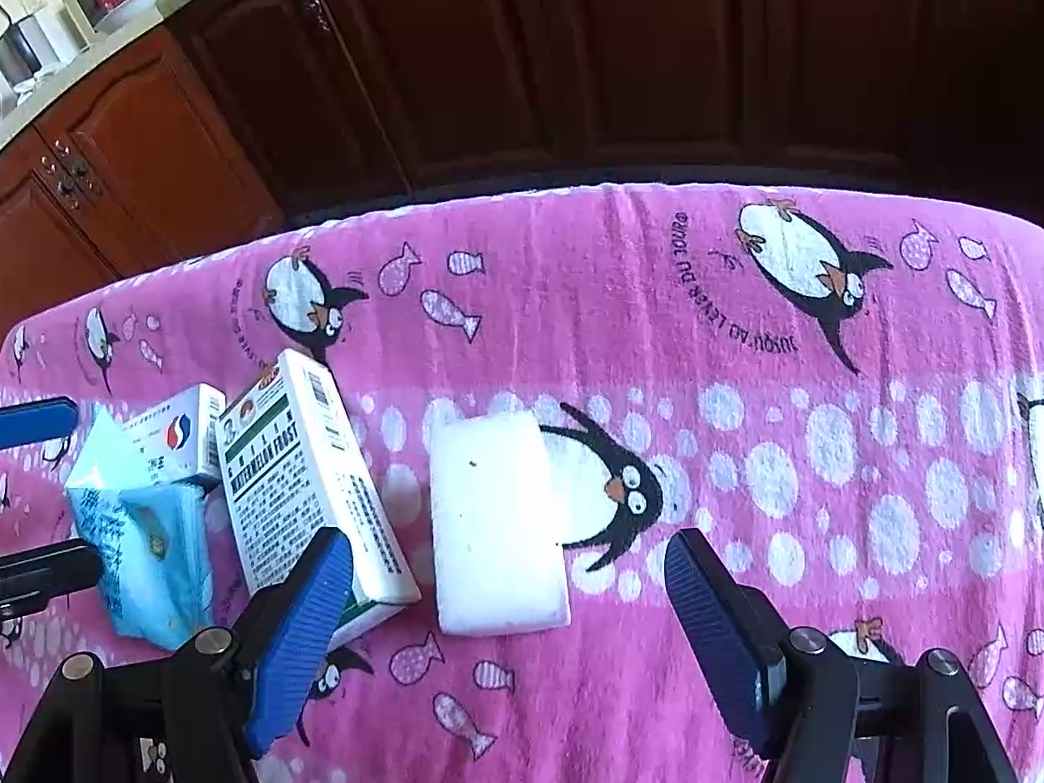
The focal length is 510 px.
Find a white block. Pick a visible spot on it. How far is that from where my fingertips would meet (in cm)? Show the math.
Where the fingertips would meet: pixel (504, 546), depth ~ 12.9 cm
White block: pixel (498, 514), depth ~ 12.8 cm
Forward = object depth - fingertip depth = 12.8 - 12.9 = -0.1 cm
Right of the fingertips ~ -0.2 cm
Down from the fingertips ~ -0.9 cm
Total distance = sqrt(forward**2 + right**2 + down**2) = sqrt((-0.1)**2 + (-0.2)**2 + (-0.9)**2) = 0.9 cm
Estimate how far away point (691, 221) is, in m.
0.155
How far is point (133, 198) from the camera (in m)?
0.788
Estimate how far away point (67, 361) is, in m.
0.284
